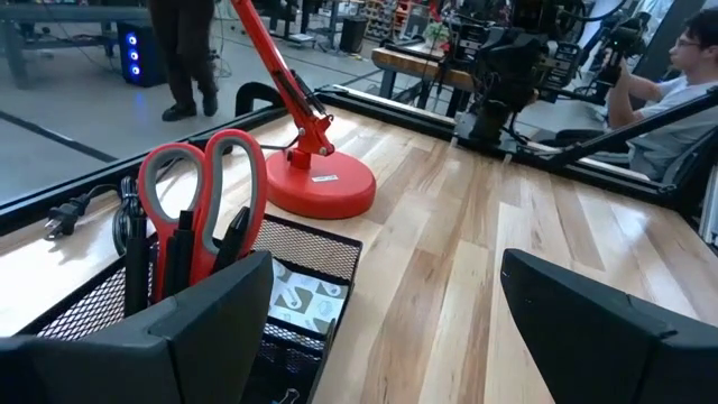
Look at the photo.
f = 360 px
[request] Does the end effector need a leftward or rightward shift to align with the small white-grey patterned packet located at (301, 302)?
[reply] left
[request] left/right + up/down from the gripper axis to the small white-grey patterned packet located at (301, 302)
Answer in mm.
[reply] left 59 mm, down 118 mm
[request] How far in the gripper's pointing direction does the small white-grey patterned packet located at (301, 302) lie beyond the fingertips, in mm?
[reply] 151 mm
